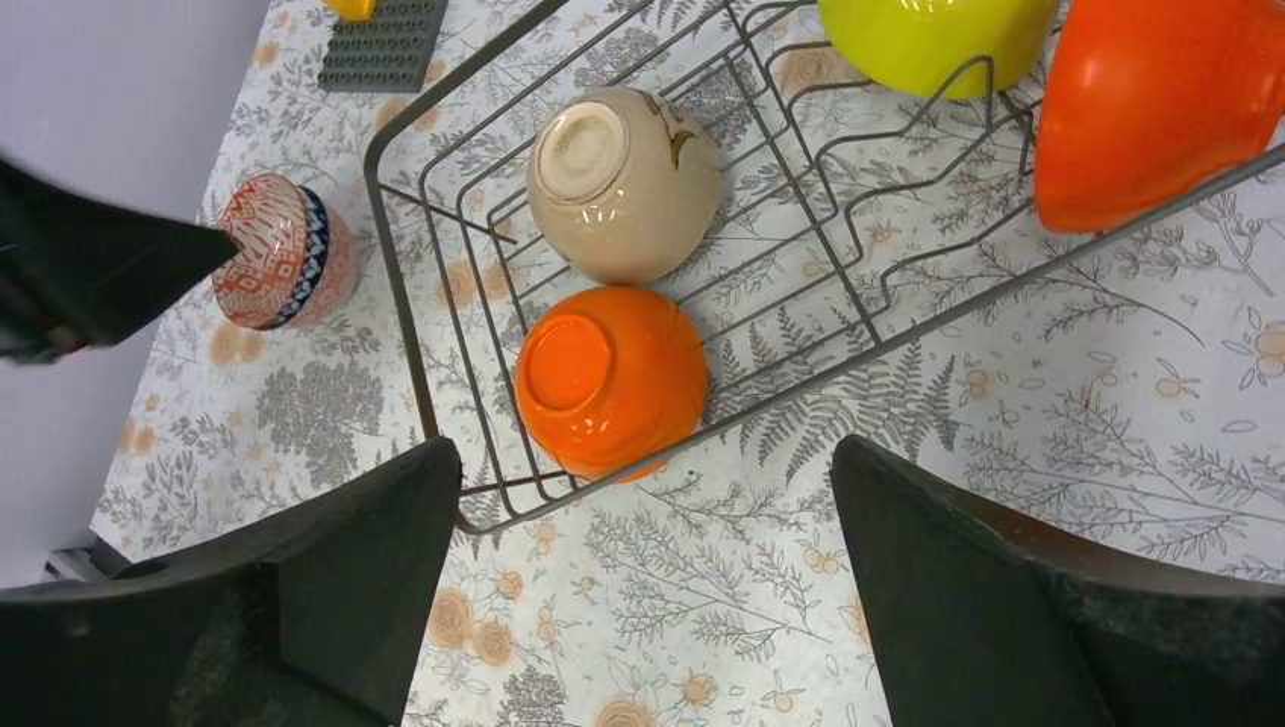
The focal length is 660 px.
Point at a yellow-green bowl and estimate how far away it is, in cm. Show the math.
Pixel: (932, 38)
Endpoints: (837, 49), (1043, 49)
Apparent span = 1043 - 837 = 206 px
Physical span ~ 9.1 cm
Distance = focal length * physical span / apparent span = 660 * 9.1 / 206 = 29.2 cm
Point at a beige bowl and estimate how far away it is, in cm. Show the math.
Pixel: (625, 182)
Endpoints: (556, 116), (693, 253)
Apparent span = sqrt((693 - 556)**2 + (253 - 116)**2) = 194 px
Physical span ~ 10.7 cm
Distance = focal length * physical span / apparent span = 660 * 10.7 / 194 = 36.4 cm
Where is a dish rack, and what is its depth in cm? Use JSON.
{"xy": [788, 258], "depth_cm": 38.4}
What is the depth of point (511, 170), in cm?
48.9
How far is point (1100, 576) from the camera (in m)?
0.07
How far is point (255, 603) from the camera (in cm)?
7.4
